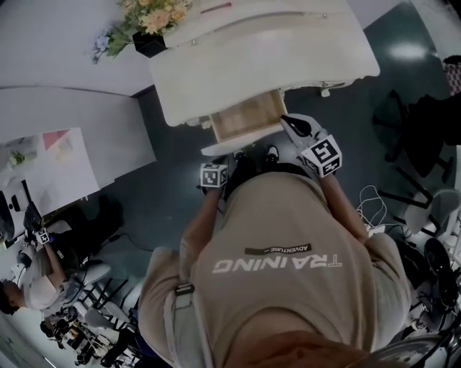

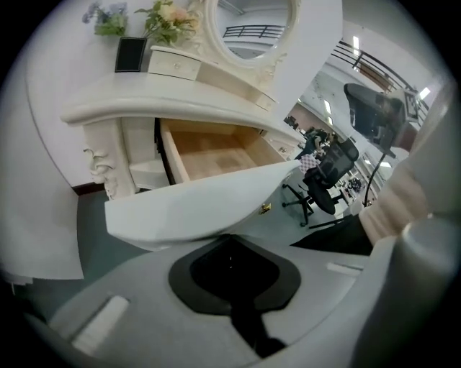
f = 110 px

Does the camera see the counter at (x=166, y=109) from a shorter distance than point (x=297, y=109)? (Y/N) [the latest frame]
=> Y
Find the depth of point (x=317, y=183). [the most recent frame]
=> around 51 inches
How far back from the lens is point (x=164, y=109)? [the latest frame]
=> around 6 inches
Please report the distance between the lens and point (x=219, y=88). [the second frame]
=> around 17 inches
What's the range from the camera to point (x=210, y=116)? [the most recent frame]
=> around 8 inches
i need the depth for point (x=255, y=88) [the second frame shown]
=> around 18 inches
